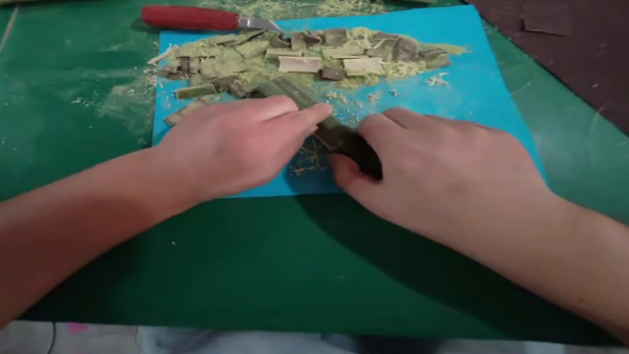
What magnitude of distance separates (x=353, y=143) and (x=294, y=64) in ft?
0.354

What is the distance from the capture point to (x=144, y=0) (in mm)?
258

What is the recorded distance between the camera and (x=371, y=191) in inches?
8.48

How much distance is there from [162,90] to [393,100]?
201 millimetres

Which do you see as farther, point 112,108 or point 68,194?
point 112,108

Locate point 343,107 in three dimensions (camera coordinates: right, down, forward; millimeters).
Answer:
(25, -76, 267)

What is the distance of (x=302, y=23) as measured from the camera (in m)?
0.266

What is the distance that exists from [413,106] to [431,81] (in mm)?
35

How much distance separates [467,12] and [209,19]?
23.7 centimetres

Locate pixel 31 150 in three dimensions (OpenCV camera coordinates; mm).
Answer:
(-242, -24, 242)

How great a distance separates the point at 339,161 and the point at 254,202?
0.251ft

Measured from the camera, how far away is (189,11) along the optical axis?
0.777 feet

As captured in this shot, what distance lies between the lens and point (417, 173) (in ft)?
0.604

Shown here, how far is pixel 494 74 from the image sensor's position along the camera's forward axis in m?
0.281

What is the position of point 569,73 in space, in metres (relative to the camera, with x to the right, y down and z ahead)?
(0.213, -0.117, 0.290)

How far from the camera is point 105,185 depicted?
19.5 cm

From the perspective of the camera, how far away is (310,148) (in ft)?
0.853

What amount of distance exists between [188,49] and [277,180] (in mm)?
178

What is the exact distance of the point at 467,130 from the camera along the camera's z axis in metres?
0.190
